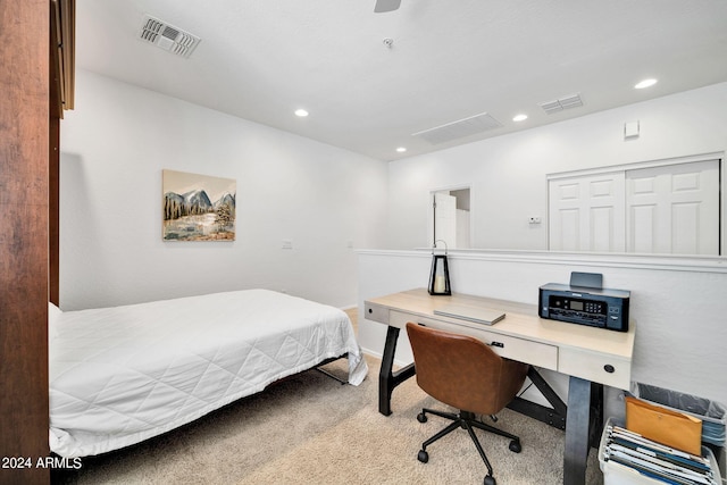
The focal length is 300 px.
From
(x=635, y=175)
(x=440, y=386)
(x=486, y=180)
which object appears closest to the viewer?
(x=440, y=386)

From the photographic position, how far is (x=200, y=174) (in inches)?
134

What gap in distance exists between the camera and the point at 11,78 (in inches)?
41.7

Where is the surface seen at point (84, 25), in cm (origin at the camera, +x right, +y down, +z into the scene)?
(-195, -151, 212)

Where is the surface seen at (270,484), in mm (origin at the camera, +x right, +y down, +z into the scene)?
(-437, 1142, 1438)

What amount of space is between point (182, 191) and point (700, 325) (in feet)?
13.6

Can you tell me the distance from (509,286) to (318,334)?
139cm

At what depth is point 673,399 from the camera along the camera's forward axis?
1609mm

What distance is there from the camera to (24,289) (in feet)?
3.52

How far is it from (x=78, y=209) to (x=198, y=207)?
980mm

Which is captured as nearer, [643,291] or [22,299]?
[22,299]

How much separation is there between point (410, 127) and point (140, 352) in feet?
12.1

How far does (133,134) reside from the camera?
9.77ft

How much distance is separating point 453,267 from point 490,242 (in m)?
2.26

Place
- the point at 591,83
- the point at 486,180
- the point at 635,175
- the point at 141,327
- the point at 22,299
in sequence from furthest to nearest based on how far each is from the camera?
the point at 486,180 > the point at 635,175 > the point at 591,83 > the point at 141,327 > the point at 22,299

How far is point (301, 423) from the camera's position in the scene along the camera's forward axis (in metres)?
1.92

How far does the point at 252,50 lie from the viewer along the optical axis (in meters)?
2.38

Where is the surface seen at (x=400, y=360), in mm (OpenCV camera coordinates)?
(343, 1097, 2830)

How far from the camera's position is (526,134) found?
13.3 feet

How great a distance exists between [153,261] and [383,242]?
362cm

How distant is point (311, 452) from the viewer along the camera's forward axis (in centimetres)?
166

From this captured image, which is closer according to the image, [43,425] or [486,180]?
[43,425]

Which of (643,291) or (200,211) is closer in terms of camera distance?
(643,291)
